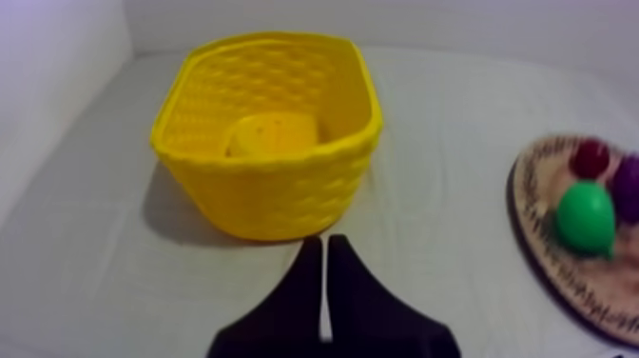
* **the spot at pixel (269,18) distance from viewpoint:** 629 millimetres
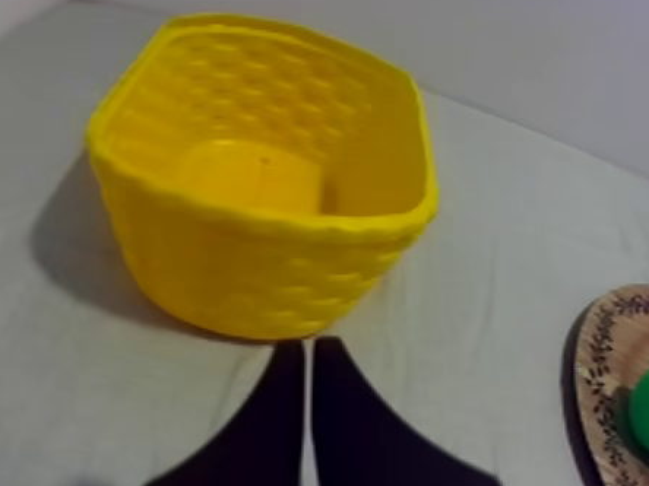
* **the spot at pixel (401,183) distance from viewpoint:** 364 millimetres
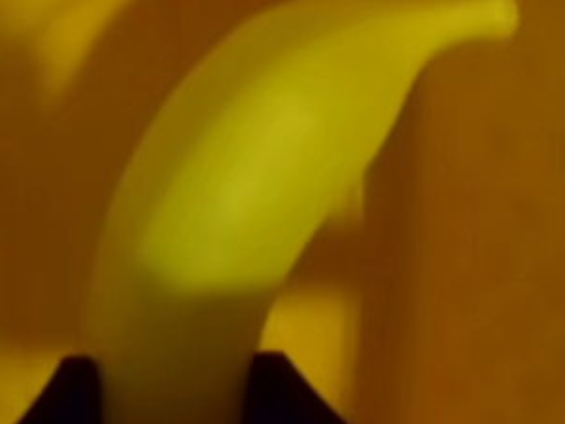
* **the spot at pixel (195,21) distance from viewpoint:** 180 millimetres
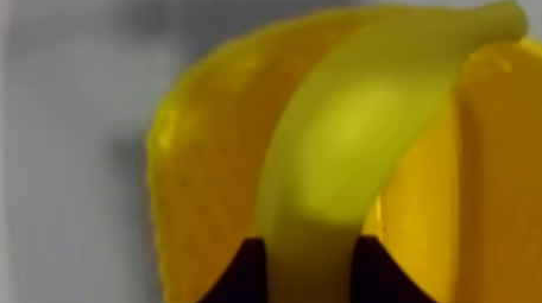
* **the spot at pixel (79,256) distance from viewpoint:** 364 millimetres
